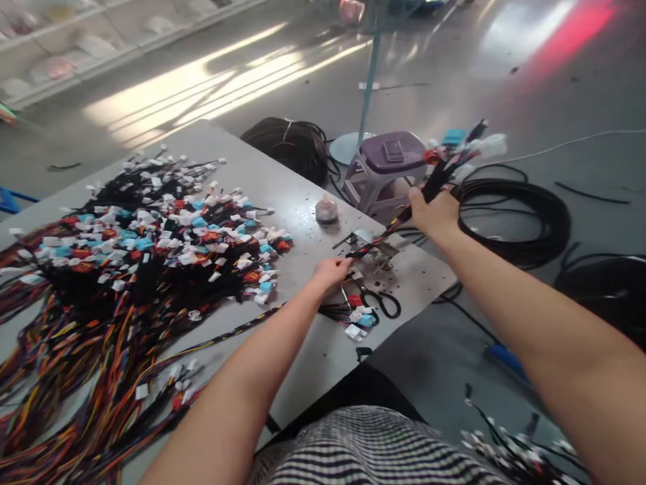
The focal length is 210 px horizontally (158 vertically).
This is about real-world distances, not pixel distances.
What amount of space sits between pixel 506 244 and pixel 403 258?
124.9 cm

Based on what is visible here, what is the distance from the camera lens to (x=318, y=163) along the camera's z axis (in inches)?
54.01

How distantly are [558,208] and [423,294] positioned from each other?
1.545 metres

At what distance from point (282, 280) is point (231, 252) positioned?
16.5 cm

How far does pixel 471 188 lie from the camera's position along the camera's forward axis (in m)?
1.470

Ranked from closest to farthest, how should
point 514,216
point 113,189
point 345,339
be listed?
point 345,339 < point 113,189 < point 514,216

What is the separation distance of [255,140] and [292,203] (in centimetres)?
136.8

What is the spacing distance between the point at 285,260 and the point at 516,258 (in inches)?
60.22

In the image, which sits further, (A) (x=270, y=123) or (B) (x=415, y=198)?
(A) (x=270, y=123)

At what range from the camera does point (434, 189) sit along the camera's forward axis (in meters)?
0.370

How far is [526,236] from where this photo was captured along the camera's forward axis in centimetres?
137.8

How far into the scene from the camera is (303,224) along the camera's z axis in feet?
2.067

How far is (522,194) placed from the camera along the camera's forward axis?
1.469 metres

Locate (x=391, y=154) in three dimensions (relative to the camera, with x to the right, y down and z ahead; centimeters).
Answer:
(32.4, -55.0, 104.0)

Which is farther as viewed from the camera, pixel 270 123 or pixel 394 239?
pixel 270 123

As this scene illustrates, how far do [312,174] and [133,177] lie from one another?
39.95 inches

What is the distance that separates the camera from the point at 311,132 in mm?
1363

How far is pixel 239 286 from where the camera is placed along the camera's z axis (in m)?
0.547

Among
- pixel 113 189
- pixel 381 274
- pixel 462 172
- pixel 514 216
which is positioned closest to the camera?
pixel 462 172

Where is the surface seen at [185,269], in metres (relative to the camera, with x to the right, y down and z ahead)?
(-0.328, 0.085, 0.486)

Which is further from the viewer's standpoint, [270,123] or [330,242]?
[270,123]

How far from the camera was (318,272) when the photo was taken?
0.438m

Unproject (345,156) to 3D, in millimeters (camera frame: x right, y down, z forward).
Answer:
(159, -817, 1554)
